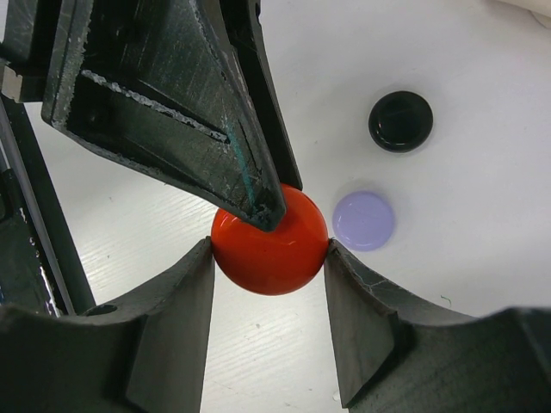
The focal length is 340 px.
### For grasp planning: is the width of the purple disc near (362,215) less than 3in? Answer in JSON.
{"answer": true}

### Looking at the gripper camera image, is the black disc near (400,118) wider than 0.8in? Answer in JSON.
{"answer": true}

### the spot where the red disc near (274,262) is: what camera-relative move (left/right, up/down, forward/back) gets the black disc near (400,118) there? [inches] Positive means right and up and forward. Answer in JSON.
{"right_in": -3.9, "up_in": -3.6, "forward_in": -5.1}

